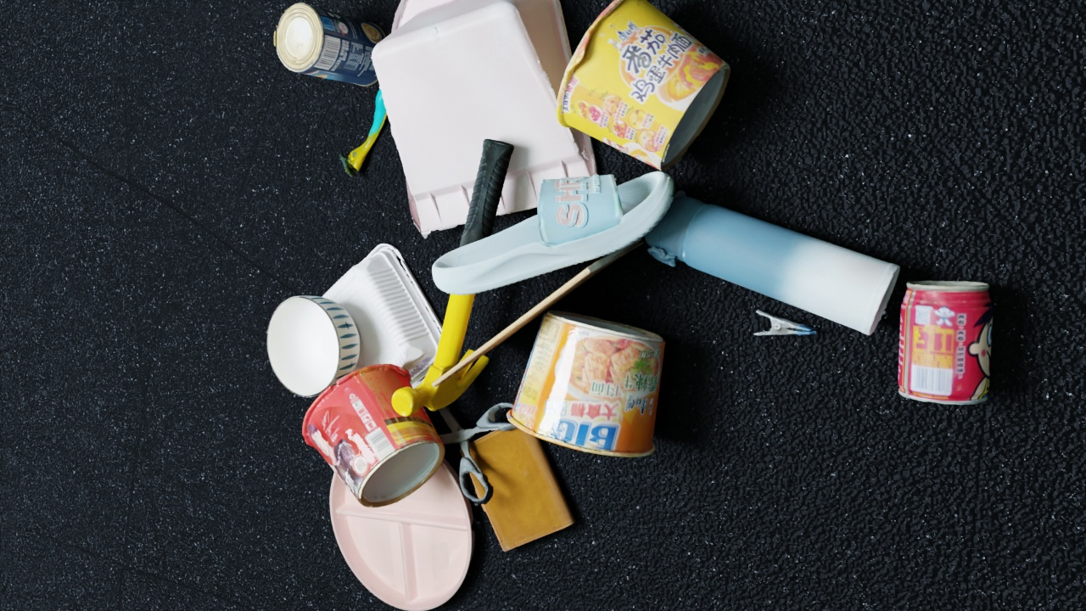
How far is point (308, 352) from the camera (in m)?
0.880
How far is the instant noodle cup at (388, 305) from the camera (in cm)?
95.2
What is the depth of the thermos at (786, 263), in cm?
70.2
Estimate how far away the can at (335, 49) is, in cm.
90.5
